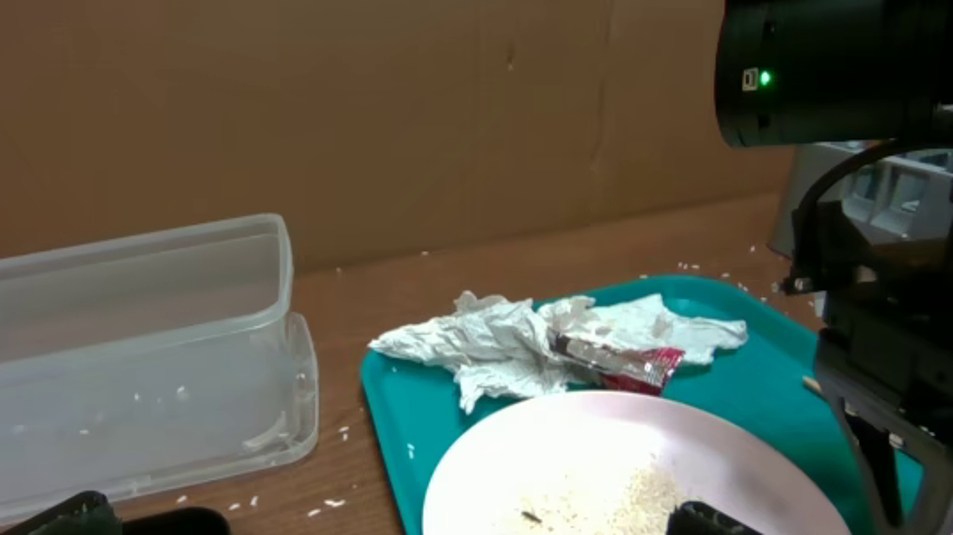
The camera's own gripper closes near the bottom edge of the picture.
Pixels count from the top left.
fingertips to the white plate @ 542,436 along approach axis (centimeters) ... 19
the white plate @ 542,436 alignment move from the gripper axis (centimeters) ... right 9 and down 13
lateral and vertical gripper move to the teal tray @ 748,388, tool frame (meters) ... right 0.23 and down 0.13
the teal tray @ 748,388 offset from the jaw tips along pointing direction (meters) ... 0.24
